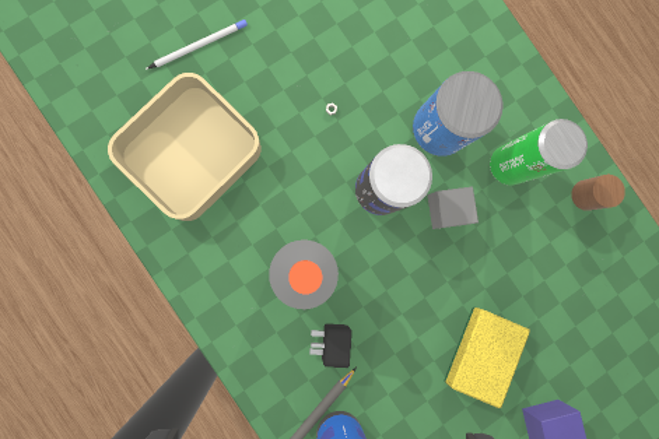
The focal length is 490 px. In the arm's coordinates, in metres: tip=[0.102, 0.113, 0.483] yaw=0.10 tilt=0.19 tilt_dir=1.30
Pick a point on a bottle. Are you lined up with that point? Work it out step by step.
Bottle: at (304, 274)
Spot straight below the gripper: (298, 301)
Error right in the picture: about 0.001 m
Error up in the picture: about 0.041 m
Picture right, in the arm's axes = (cos(yaw), sin(yaw)) = (cos(0.10), sin(0.10)) = (0.995, 0.100)
Picture up, in the arm's axes = (-sin(yaw), cos(yaw)) = (-0.100, 0.995)
Move = error right * picture right + error up * picture up = 0.001 * (0.995, 0.100) + 0.041 * (-0.100, 0.995) = (-0.003, 0.041) m
Goal = tip + move = (0.102, 0.113) + (-0.003, 0.041) = (0.099, 0.154) m
Distance to move = sqrt((-0.003)^2 + 0.041^2) = 0.041 m
Lined up (within 0.02 m)? 0.041 >= 0.02, so no
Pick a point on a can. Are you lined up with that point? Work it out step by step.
Can: at (393, 181)
Spot straight below the gripper: (298, 301)
Error right in the picture: about 0.093 m
Error up in the picture: about 0.135 m
Picture right, in the arm's axes = (cos(yaw), sin(yaw)) = (cos(0.10), sin(0.10)) = (0.995, 0.100)
Picture up, in the arm's axes = (-sin(yaw), cos(yaw)) = (-0.100, 0.995)
Move = error right * picture right + error up * picture up = 0.093 * (0.995, 0.100) + 0.135 * (-0.100, 0.995) = (0.079, 0.144) m
Goal = tip + move = (0.102, 0.113) + (0.079, 0.144) = (0.181, 0.257) m
Distance to move = sqrt(0.079^2 + 0.144^2) = 0.164 m
Lined up (within 0.02 m)? 0.164 >= 0.02, so no
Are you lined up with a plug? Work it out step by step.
Plug: at (333, 346)
Spot straight below the gripper: (298, 301)
Error right in the picture: about 0.041 m
Error up in the picture: about -0.046 m
Picture right, in the arm's axes = (cos(yaw), sin(yaw)) = (cos(0.10), sin(0.10)) = (0.995, 0.100)
Picture up, in the arm's axes = (-sin(yaw), cos(yaw)) = (-0.100, 0.995)
Move = error right * picture right + error up * picture up = 0.041 * (0.995, 0.100) + (-0.046) * (-0.100, 0.995) = (0.045, -0.042) m
Goal = tip + move = (0.102, 0.113) + (0.045, -0.042) = (0.147, 0.071) m
Distance to move = sqrt(0.045^2 + (-0.042)^2) = 0.062 m
Lined up (within 0.02 m)? 0.062 >= 0.02, so no
